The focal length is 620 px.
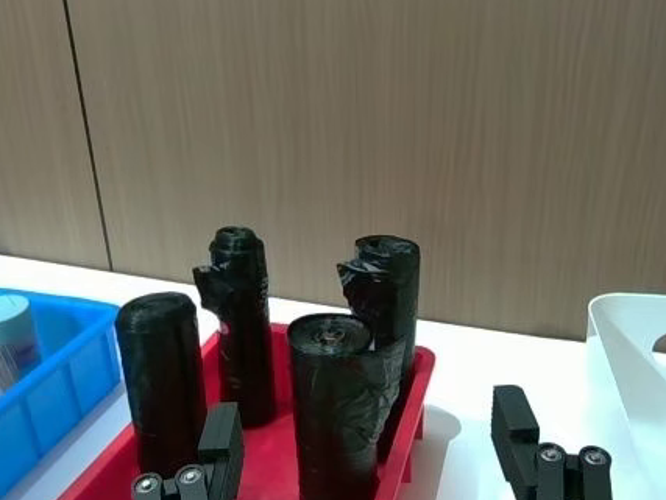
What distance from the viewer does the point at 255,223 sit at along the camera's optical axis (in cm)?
67.8

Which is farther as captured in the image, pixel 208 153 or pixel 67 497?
pixel 208 153

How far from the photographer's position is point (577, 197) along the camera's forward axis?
548 millimetres

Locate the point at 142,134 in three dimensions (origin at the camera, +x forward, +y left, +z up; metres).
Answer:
(0.681, 0.210, 0.128)

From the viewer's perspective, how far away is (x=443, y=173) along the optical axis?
583 millimetres

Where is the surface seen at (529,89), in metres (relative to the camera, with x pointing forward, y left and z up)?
(0.525, -0.172, 0.141)

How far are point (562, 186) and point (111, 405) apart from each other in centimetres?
44.1

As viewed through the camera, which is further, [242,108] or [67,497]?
[242,108]

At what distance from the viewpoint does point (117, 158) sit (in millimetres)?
705

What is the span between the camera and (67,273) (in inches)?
30.52

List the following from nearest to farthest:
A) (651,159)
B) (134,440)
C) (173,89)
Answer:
1. (134,440)
2. (651,159)
3. (173,89)

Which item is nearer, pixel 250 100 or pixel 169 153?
pixel 250 100

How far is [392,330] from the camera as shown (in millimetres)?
422

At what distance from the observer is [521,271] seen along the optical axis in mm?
596

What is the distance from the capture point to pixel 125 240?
0.749m

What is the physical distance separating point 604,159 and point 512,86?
0.103 m

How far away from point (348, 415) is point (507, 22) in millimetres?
366

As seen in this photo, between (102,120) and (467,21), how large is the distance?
1.368 feet

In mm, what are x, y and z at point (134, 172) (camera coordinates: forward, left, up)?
(705, 226, 90)

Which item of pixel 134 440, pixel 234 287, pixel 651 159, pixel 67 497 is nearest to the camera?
pixel 67 497

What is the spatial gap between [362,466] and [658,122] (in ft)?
1.237

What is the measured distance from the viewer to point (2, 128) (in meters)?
0.744
